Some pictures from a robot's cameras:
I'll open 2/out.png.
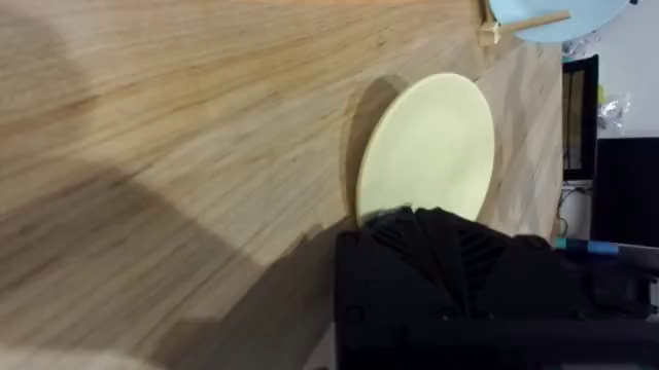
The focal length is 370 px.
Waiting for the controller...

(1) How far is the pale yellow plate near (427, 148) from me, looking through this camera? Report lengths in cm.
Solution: 19.7 cm
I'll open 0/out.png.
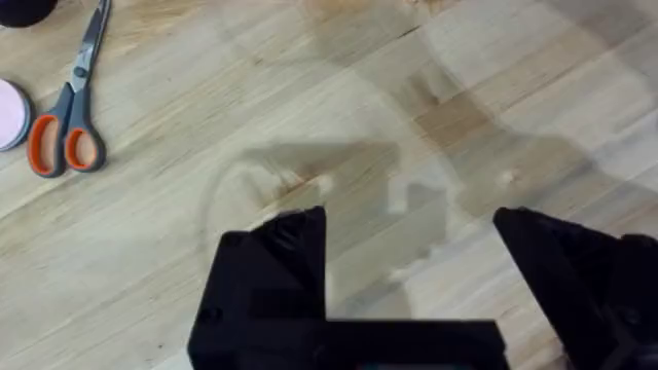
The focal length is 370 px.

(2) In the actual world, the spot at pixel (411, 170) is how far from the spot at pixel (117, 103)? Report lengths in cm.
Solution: 34.1 cm
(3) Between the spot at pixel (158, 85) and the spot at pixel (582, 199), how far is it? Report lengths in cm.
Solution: 50.7 cm
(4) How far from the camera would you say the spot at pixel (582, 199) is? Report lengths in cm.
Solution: 44.1 cm
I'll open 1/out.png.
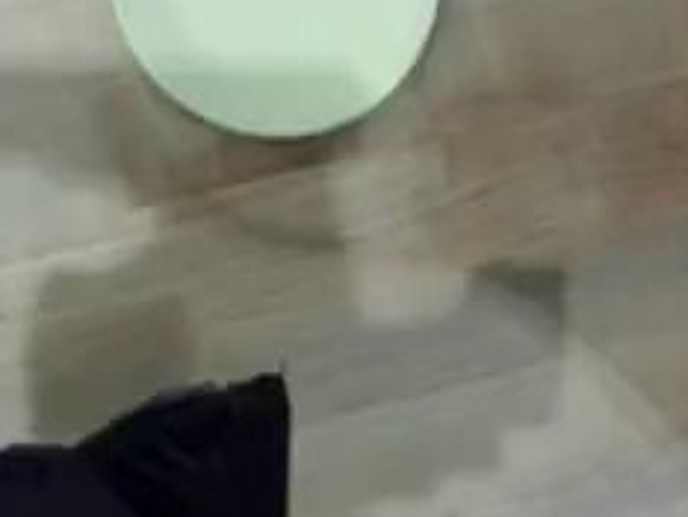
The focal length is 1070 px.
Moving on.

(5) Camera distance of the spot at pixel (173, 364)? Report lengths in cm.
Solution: 37.8 cm
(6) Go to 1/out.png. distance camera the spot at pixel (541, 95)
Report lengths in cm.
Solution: 40.5 cm
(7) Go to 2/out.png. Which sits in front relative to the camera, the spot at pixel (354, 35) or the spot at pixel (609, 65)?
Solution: the spot at pixel (354, 35)
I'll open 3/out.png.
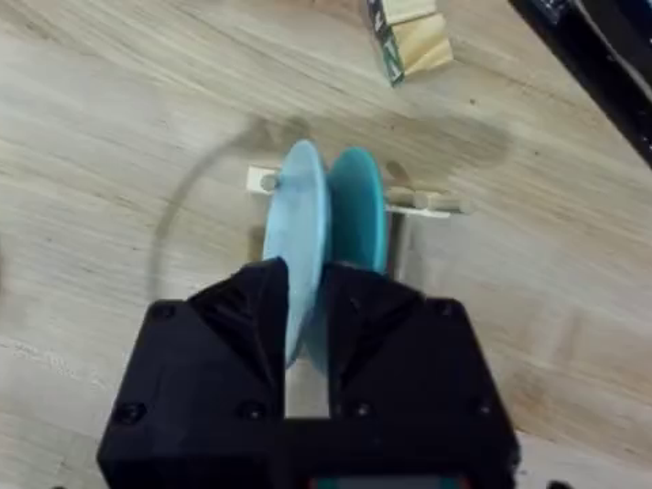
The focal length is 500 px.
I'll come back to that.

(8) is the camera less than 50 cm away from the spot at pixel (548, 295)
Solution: yes
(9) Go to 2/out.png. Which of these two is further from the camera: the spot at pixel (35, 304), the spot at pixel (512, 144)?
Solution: the spot at pixel (512, 144)
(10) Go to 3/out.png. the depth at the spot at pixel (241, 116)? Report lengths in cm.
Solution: 30.5 cm
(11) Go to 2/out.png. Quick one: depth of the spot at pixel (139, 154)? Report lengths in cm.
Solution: 10.0 cm
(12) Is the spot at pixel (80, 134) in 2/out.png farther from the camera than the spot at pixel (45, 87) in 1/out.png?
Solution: no
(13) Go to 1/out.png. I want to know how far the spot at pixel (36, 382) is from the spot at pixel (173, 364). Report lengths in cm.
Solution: 4.7 cm
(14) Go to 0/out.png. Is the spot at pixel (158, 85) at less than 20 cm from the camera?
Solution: no
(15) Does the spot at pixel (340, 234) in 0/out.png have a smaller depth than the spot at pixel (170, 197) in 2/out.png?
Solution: no
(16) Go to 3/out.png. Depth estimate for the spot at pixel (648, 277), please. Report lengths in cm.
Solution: 34.5 cm
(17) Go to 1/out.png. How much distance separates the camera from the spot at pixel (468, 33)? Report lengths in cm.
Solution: 39.7 cm
